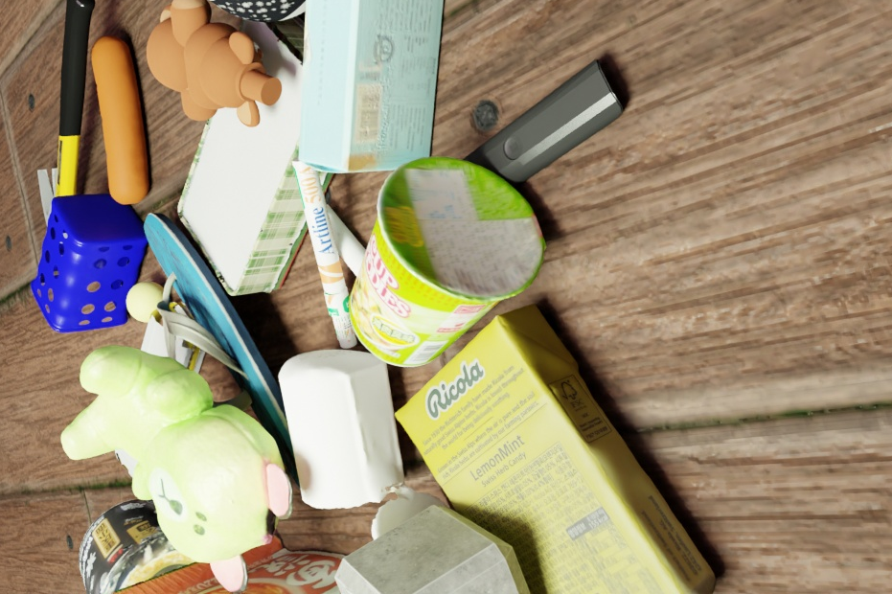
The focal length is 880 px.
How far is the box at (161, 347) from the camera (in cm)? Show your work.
Endpoints: (174, 301), (132, 474)
Physical size ≈ 17.6 cm
Apparent size = √((174 - 132)² + (474 - 301)²) = 178 px
Distance = focal length · physical size / apparent size = 880 · 17.6 / 178 = 87.0 cm
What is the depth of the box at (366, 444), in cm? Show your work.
Endpoints: (308, 352), (383, 535)
Physical size ≈ 13.5 cm
Apparent size = √((383 - 308)² + (535 - 352)²) = 198 px
Distance = focal length · physical size / apparent size = 880 · 13.5 / 198 = 60.0 cm
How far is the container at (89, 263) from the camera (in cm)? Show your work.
Endpoints: (86, 194), (86, 331)
Physical size ≈ 13.9 cm
Apparent size = 331 - 194 = 137 px
Distance = focal length · physical size / apparent size = 880 · 13.9 / 137 = 89.3 cm
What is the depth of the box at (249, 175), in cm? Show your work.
Endpoints: (296, 57), (221, 282)
Physical size ≈ 18.3 cm
Apparent size = √((296 - 221)² + (282 - 57)²) = 237 px
Distance = focal length · physical size / apparent size = 880 · 18.3 / 237 = 67.9 cm
